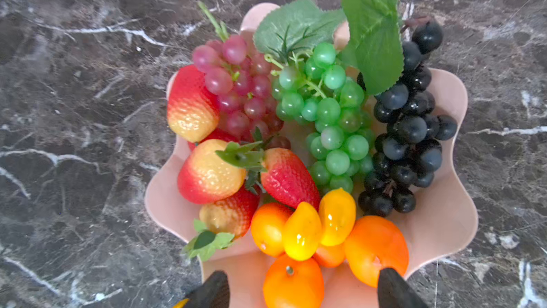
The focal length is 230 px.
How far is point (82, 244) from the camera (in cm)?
24.8
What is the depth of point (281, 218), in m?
0.181
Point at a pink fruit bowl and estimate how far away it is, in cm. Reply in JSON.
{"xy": [439, 228], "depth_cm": 16.7}
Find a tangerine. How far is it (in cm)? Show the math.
Position in the image: (374, 245)
Opposite edges: (348, 261), (403, 237)
Size in pixels = √((403 − 348)² + (261 − 237)²) = 60 px
Physical size ≈ 4.1 cm
Depth = focal length × physical size / size in pixels = 230 × 4.1 / 60 = 15.7 cm
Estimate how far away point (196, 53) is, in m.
0.166
